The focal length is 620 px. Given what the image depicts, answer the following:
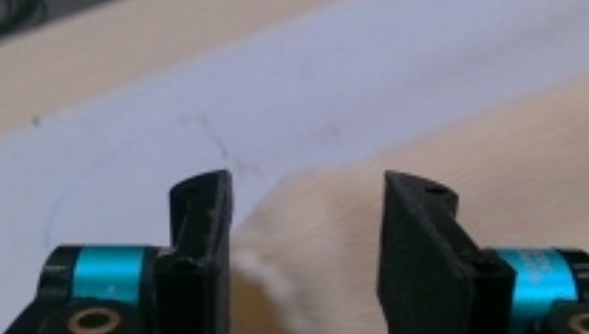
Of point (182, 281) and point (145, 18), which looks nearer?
point (182, 281)

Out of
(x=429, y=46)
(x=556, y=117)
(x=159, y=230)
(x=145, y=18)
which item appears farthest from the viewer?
(x=145, y=18)

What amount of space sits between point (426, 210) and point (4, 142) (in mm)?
191

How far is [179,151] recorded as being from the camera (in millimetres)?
228

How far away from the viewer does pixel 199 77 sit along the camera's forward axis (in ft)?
0.826

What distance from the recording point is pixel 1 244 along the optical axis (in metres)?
0.203

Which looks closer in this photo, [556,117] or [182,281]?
[182,281]

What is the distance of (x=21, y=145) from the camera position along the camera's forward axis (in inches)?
9.06

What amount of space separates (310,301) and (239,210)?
0.146ft

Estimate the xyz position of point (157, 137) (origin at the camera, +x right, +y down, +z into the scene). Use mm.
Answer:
(-53, -11, 232)

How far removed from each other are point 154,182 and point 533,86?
5.93 inches

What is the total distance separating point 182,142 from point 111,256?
0.151m

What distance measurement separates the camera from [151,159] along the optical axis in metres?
0.225

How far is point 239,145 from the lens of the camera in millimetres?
230

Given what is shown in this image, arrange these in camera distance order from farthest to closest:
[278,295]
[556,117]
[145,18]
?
[145,18]
[556,117]
[278,295]

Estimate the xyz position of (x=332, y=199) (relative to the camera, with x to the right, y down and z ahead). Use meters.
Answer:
(0.012, 0.011, 0.206)

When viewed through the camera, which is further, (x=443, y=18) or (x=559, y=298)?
(x=443, y=18)

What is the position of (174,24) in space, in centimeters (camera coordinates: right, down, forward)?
(-5.6, -6.6, 28.3)

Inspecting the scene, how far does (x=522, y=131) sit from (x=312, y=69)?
0.084 m

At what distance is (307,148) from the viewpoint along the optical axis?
0.749ft

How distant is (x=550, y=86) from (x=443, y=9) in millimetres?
59

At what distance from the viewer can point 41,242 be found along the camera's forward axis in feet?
0.667

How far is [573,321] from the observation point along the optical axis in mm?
72
